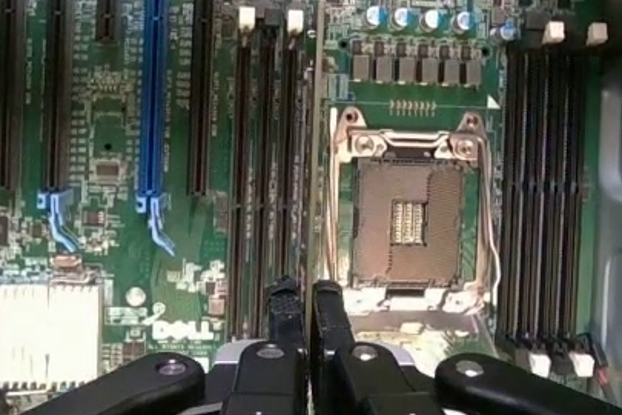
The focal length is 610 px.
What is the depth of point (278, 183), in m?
0.267
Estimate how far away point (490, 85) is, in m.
0.277
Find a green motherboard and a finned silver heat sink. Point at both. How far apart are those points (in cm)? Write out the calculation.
Green motherboard: pixel (111, 165), depth ≈ 26.5 cm
Finned silver heat sink: pixel (45, 335), depth ≈ 25.4 cm
Difference across the image ≈ 7.6 cm
Depth difference = 26.5 - 25.4 = 1.1 cm
Distance = sqrt(difference across the image^2 + depth difference^2) = sqrt(7.6^2 + 1.1^2) = 7.7 cm
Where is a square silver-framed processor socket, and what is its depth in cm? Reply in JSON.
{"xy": [410, 211], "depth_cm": 27.3}
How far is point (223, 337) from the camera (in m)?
0.269
